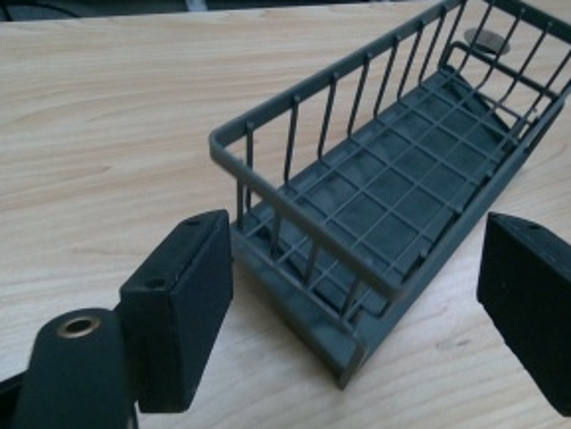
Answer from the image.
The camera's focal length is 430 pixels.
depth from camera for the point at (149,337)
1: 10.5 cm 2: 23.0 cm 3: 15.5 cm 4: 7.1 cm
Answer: 4
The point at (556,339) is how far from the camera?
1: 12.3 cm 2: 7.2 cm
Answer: 2
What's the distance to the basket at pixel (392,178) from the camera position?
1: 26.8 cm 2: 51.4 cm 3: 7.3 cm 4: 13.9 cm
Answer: 1
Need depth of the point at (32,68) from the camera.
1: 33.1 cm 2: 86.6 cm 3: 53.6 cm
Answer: 1
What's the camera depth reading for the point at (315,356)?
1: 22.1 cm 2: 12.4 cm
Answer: 1
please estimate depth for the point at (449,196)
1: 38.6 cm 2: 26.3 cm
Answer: 2
